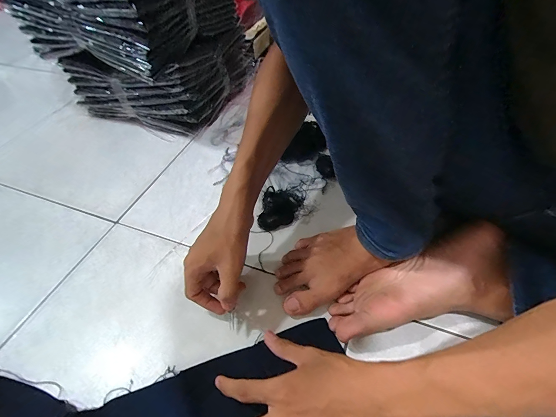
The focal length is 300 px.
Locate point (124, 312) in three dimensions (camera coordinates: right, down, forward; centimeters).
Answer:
(-20.1, 13.7, 39.4)

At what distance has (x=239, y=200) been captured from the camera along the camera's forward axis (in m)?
0.33

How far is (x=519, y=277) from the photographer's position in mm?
319

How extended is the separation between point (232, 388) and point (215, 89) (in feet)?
1.80

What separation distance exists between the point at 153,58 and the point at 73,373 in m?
0.46

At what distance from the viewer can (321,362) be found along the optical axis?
0.29 m

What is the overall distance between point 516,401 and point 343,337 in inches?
6.13

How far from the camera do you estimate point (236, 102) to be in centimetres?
70.7

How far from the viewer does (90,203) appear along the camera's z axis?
0.52 meters

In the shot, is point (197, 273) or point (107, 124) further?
point (107, 124)

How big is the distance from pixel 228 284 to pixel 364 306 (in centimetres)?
15.7

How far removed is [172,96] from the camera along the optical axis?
1.828 ft

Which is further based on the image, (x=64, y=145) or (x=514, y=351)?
(x=64, y=145)

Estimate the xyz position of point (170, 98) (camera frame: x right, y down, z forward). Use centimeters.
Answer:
(-20.1, -20.7, 56.1)

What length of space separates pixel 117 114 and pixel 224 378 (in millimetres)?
589

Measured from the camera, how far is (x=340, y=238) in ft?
1.34

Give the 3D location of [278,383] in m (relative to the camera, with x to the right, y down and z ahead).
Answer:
(0.001, 0.171, 0.292)

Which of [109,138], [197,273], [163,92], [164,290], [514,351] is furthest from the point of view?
[109,138]

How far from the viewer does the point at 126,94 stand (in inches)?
23.55

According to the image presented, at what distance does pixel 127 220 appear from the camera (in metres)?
0.49

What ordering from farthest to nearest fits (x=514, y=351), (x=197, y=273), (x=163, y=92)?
(x=163, y=92) → (x=197, y=273) → (x=514, y=351)

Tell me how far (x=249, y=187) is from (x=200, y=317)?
17.9 centimetres

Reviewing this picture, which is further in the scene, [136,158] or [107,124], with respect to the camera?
[107,124]
